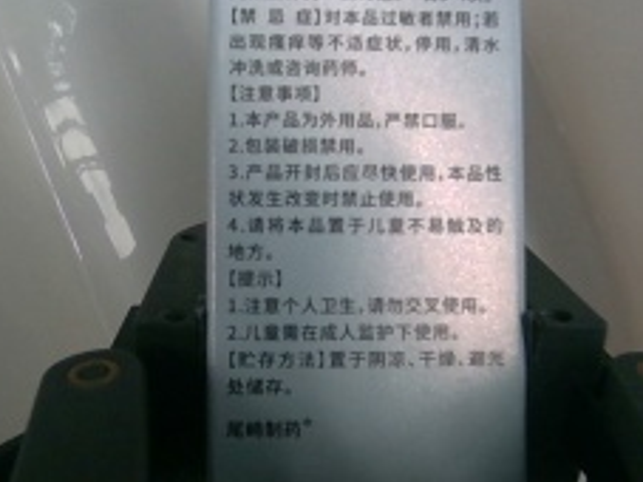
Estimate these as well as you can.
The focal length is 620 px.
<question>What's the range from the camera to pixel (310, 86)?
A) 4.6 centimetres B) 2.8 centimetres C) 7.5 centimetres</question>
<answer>C) 7.5 centimetres</answer>
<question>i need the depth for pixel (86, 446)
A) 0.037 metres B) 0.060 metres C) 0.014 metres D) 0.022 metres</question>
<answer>B) 0.060 metres</answer>
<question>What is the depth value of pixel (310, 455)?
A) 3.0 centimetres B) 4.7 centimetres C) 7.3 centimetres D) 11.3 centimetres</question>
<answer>C) 7.3 centimetres</answer>
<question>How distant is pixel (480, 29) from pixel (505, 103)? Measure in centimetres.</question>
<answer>1.0 centimetres</answer>
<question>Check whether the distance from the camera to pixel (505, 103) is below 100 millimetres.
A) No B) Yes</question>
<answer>B) Yes</answer>
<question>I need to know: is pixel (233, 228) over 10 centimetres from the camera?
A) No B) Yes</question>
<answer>A) No</answer>
